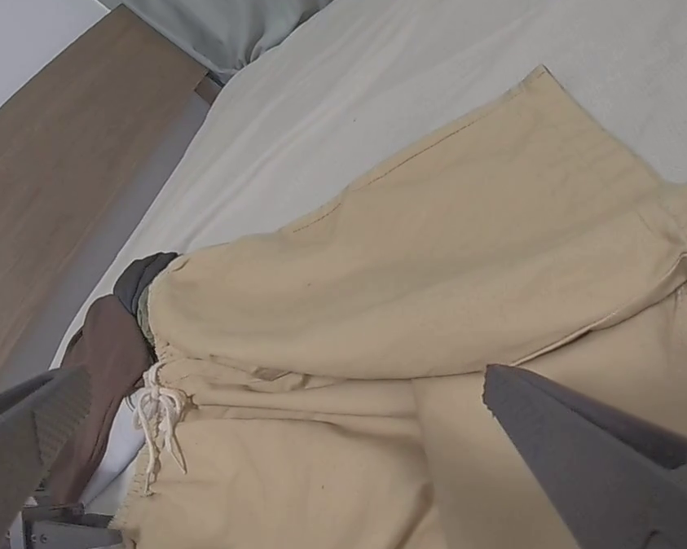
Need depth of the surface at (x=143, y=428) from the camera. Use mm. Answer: Looks like 375 mm.
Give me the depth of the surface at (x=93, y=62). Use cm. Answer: 100.0 cm or so.
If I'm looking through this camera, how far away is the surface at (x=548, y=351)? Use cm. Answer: The surface at (x=548, y=351) sits about 18.0 cm away.
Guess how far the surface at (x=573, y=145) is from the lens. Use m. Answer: I'd say 0.247 m.
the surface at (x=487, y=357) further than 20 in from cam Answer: Nope
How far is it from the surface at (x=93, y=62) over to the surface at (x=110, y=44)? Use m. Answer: My estimate is 0.097 m.
